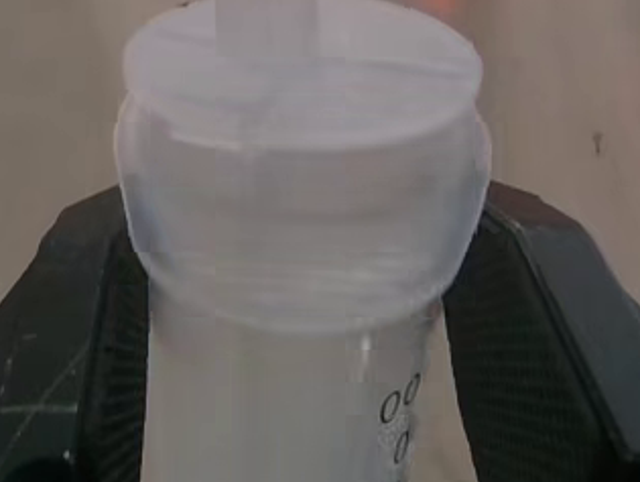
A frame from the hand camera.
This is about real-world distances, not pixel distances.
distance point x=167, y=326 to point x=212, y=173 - 2 cm
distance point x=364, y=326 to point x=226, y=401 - 2 cm
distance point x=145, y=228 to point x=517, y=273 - 3 cm
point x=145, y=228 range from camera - 8 cm
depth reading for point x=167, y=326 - 8 cm
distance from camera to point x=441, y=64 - 8 cm
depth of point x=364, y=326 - 8 cm
